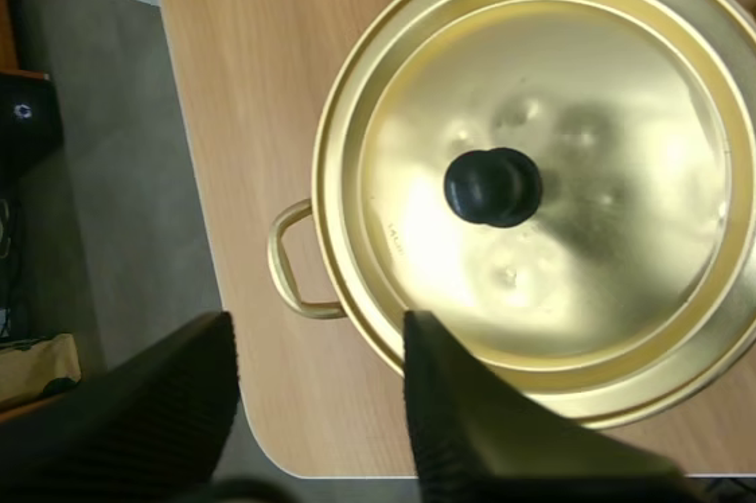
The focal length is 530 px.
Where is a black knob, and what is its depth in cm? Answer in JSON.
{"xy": [493, 187], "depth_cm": 16.1}
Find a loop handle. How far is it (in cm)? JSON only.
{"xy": [283, 262], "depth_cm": 22.8}
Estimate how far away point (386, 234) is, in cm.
22.2
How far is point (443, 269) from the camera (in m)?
0.21
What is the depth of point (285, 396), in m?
0.35
